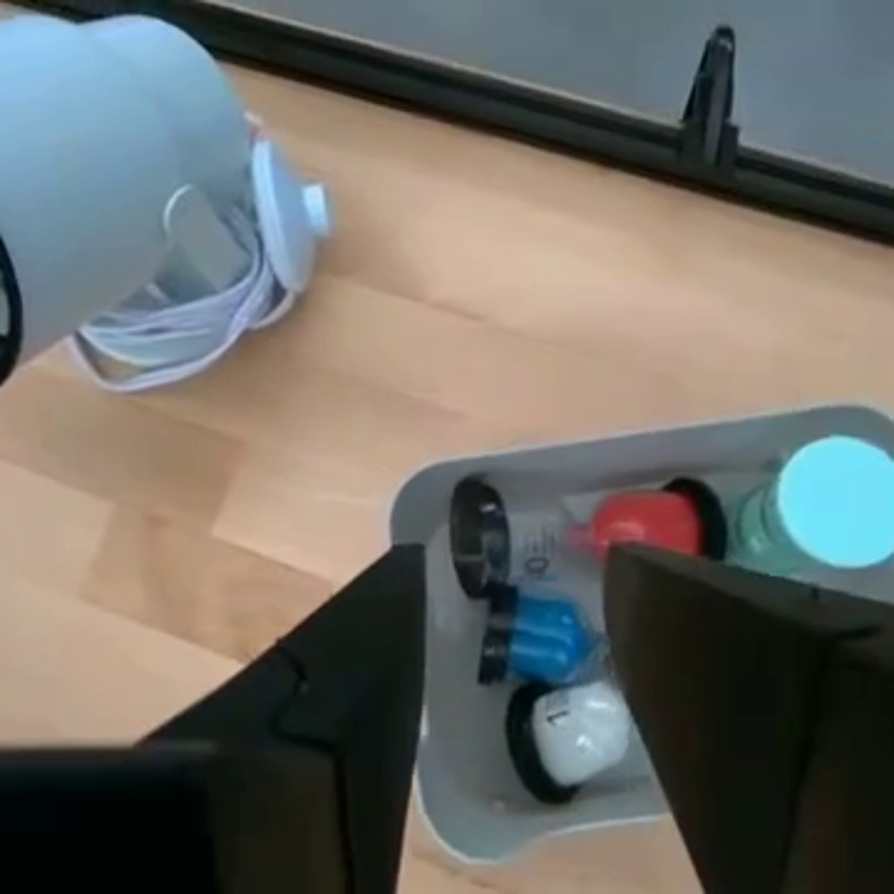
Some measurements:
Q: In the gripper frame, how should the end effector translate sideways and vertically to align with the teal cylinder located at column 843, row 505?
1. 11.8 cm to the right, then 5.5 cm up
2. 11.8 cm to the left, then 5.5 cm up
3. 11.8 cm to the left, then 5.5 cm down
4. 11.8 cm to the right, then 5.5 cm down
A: 4
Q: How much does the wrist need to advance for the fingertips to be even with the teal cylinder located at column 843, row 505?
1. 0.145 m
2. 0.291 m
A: 1
